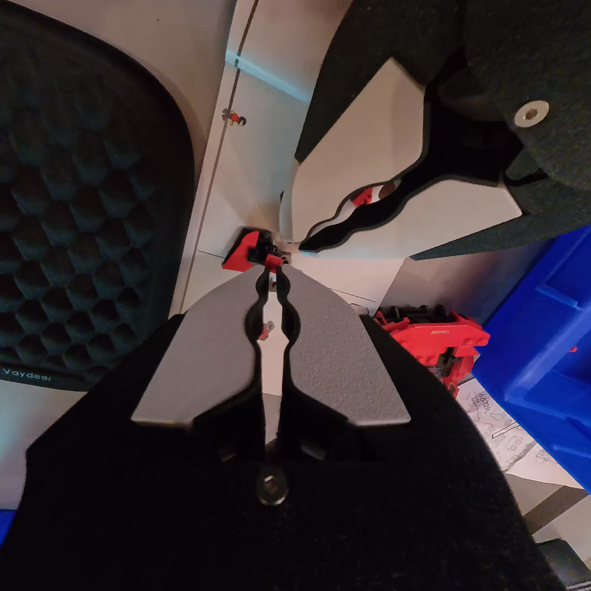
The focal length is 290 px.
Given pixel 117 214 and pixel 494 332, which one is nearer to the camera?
pixel 117 214

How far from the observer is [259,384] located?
74mm

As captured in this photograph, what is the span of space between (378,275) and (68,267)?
0.555ft

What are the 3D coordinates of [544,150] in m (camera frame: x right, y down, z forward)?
(0.061, -0.036, 0.073)

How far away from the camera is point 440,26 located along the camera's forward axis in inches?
2.48

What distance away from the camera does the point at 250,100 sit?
0.13 m

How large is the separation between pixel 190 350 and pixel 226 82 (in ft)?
0.39

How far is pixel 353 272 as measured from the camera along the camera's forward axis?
0.18 m

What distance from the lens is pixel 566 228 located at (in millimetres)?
94

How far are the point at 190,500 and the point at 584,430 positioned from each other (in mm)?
227

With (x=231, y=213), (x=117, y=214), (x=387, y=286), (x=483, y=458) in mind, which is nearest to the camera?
(x=483, y=458)

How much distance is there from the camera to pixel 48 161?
0.11m

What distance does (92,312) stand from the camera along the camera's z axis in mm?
145

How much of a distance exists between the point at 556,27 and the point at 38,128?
0.532 ft

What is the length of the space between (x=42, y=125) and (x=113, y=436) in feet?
0.42

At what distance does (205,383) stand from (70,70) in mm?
129

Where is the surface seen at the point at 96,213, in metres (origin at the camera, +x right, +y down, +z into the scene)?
(-0.091, -0.038, 0.124)

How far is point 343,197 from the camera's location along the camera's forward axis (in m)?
0.11

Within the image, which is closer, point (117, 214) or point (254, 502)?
point (254, 502)

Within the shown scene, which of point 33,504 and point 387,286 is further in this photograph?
point 387,286

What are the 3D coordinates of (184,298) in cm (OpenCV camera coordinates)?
(-6.8, 0.2, 17.0)

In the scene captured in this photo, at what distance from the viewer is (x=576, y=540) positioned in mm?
402

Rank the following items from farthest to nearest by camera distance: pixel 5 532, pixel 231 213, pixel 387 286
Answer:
pixel 5 532 > pixel 387 286 > pixel 231 213
